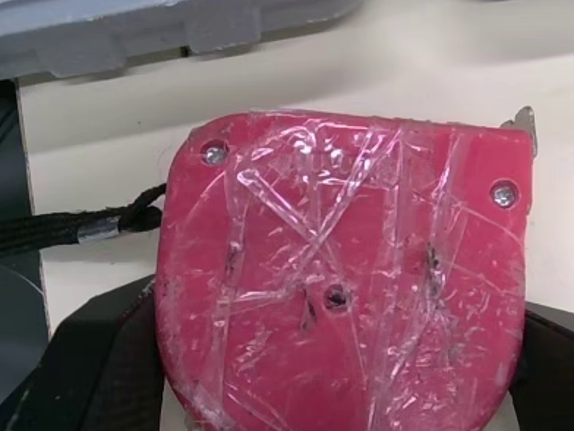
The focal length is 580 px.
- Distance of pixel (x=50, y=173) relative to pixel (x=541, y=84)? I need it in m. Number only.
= 0.094
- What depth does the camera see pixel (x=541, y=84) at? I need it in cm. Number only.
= 11.0
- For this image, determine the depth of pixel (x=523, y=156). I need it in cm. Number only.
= 9.0
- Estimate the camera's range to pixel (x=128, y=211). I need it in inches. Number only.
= 3.9
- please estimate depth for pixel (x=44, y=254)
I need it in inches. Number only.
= 4.1
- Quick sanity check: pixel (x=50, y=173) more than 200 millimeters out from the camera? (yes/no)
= No
